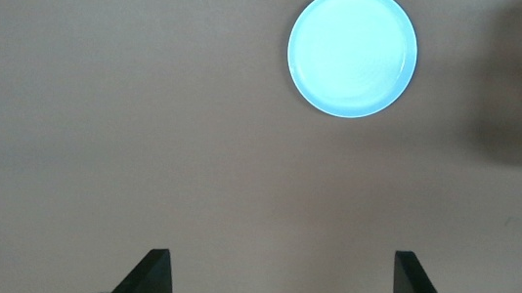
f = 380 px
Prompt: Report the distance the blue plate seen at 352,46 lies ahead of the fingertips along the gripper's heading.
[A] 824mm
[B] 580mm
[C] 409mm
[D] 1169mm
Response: C

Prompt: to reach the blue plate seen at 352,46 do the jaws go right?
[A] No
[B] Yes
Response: B

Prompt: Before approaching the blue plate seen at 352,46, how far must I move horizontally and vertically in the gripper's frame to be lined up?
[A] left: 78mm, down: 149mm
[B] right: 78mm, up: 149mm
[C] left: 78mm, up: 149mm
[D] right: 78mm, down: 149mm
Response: B

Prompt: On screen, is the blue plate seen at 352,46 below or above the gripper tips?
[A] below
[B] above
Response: B

